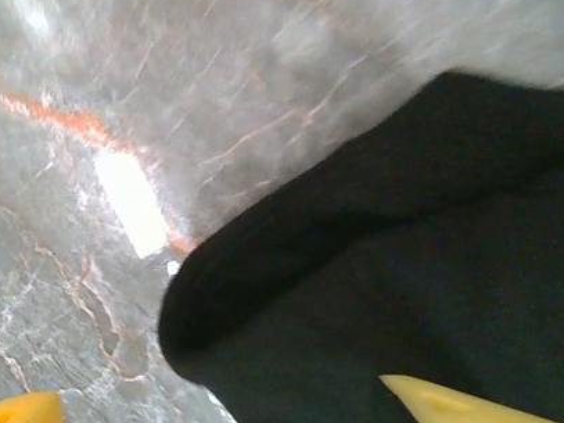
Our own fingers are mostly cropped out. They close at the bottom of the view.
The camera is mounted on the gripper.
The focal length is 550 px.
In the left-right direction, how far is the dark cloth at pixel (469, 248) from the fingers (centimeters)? For the dark cloth at pixel (469, 248): 5.9 centimeters right.
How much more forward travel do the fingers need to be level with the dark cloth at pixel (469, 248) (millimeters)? About 42 millimeters.
